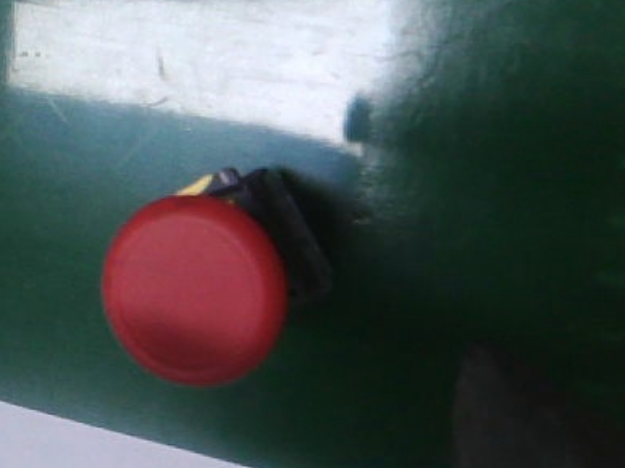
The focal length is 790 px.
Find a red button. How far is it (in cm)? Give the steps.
Pixel: (194, 279)
Opposite edges: (194, 197), (194, 383)
Apparent size = 383 - 197 = 186 px
Real size ~ 3.8 cm
Depth = focal length * real size / apparent size = 790 * 3.8 / 186 = 16.1 cm
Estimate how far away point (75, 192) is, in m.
0.24
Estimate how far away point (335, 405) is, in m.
0.23
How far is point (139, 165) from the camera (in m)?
0.23
